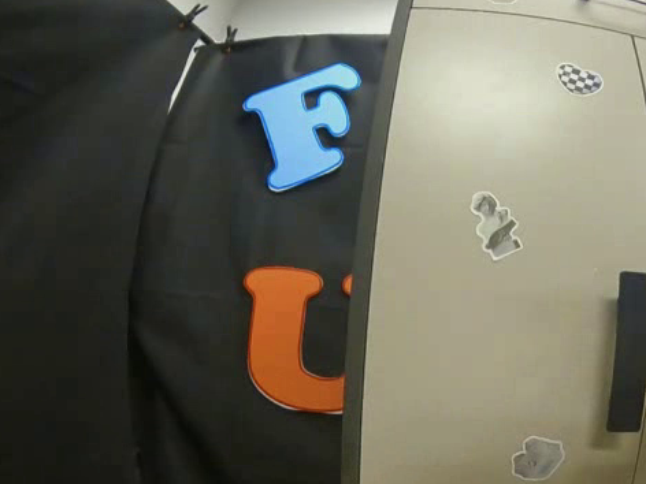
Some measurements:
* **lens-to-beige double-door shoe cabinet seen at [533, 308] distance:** 0.29 meters
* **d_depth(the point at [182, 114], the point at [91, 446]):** 0.32 meters
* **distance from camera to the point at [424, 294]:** 0.32 meters
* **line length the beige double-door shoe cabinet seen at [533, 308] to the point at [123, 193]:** 0.71 meters
